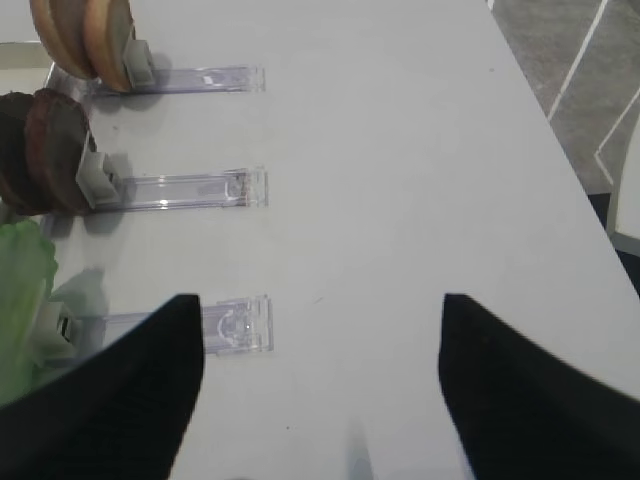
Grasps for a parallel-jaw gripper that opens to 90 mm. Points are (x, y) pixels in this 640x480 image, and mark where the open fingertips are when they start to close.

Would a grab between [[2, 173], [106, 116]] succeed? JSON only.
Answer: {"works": true}

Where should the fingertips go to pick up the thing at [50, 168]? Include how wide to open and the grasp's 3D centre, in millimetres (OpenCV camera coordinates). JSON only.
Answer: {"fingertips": [[18, 136], [99, 139]], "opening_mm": 58, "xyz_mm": [-190, -62, 354]}

